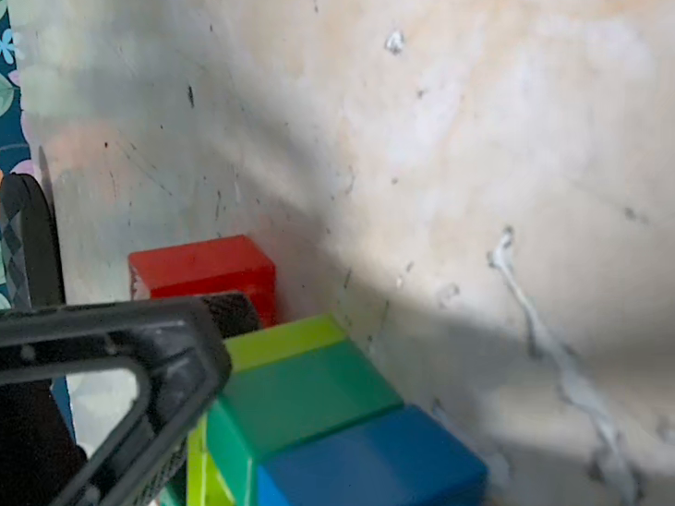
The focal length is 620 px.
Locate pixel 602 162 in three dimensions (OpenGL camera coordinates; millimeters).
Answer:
(30, 10, -72)

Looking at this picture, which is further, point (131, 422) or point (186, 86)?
point (186, 86)

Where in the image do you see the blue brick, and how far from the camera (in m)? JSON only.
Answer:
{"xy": [363, 482], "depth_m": 0.095}

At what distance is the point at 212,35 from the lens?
15.8 cm

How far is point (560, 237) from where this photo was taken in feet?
0.257

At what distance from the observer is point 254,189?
0.495 ft

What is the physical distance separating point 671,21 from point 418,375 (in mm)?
65

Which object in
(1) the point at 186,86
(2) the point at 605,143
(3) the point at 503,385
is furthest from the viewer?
(1) the point at 186,86

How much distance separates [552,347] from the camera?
0.084 m

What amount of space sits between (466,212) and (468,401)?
2.9 centimetres

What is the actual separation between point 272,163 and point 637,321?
0.088 m

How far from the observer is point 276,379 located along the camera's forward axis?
0.380ft

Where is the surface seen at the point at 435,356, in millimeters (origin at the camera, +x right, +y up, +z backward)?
(17, -16, -105)

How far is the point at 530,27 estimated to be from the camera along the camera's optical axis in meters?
0.076

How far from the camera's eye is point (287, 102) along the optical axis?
12.9 centimetres

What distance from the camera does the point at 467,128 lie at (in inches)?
3.46

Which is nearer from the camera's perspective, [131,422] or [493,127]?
[493,127]
